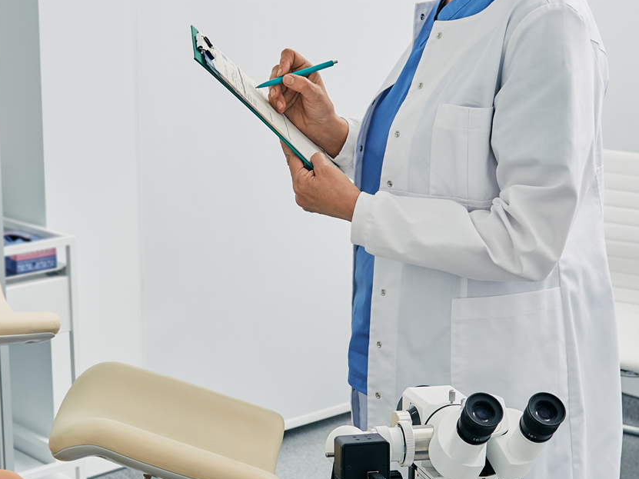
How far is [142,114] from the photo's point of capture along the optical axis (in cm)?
291

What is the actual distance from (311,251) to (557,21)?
191cm

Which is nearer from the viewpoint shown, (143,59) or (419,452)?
(419,452)

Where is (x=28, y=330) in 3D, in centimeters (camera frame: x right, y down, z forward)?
(-41, 13, 160)

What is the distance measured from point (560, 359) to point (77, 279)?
64.5 inches

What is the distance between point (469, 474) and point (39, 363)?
6.26 ft

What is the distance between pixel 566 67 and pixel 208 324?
5.98 feet

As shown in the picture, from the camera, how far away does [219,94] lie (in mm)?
3011

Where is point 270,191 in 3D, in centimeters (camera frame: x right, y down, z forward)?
(-14, -13, 318)

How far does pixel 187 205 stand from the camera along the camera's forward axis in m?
3.02

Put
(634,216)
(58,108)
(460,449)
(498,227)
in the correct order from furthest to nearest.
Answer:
(634,216) → (58,108) → (498,227) → (460,449)

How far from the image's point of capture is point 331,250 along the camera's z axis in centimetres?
337

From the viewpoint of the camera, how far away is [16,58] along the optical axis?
9.41ft

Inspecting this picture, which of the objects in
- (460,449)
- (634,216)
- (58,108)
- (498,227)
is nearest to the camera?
(460,449)

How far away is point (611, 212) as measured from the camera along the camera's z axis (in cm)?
348

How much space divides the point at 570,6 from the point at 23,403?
6.54 ft

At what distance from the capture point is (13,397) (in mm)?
3011

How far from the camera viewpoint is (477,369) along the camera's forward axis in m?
1.54

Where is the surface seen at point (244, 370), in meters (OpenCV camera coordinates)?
(-0.21, 0.37, 3.21)

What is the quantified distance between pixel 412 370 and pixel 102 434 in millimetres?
476

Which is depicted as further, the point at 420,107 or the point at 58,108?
the point at 58,108

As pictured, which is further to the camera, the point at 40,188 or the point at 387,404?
the point at 40,188

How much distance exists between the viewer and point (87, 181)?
289 cm
